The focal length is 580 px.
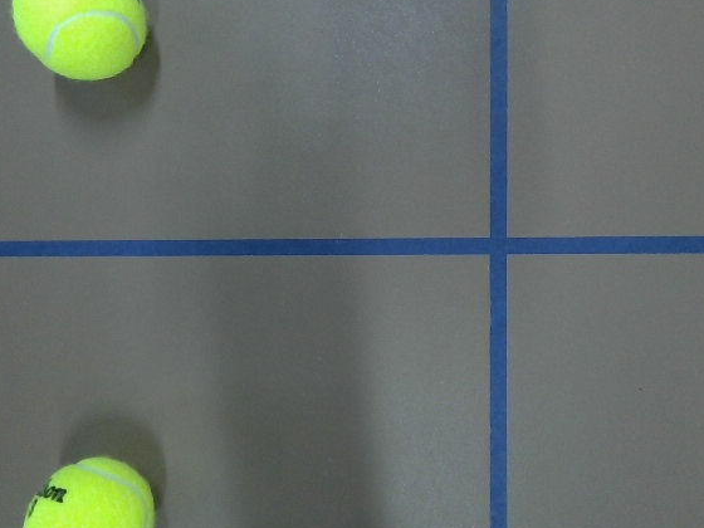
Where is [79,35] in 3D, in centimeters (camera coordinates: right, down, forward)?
(-14.5, -12.2, 30.7)

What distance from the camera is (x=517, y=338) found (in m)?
0.348

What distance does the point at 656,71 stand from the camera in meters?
0.336

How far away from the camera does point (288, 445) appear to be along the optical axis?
36.1 cm

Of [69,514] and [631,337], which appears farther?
[631,337]

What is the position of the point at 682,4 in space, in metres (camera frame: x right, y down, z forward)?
(0.193, -0.152, 0.334)

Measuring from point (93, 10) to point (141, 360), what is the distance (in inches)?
8.06

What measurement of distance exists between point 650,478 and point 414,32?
0.301 m

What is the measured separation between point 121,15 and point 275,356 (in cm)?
21.4

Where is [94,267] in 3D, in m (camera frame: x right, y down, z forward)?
(-0.162, 0.002, 0.367)

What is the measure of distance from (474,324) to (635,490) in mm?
136

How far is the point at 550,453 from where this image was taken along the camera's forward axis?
1.146 feet

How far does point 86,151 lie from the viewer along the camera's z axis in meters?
0.365

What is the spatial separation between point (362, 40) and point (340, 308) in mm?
164

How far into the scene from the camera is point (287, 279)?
35.8cm

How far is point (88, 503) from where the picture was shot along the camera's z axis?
0.312 m

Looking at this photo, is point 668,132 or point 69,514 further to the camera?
point 668,132

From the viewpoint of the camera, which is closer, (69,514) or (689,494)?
(69,514)

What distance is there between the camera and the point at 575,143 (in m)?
0.342

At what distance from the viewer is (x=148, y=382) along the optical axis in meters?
0.367

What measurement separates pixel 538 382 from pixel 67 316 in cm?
29.6
